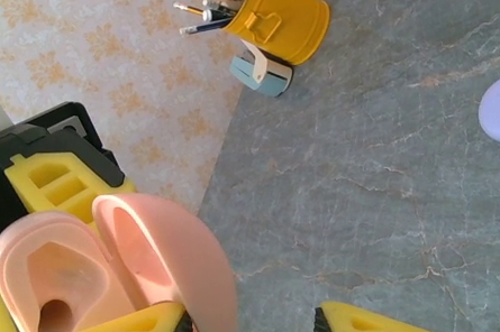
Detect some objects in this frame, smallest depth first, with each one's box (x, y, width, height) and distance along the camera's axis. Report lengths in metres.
pen: [202, 8, 33, 14], 0.534 m
light blue tape dispenser: [230, 42, 63, 56], 0.613 m

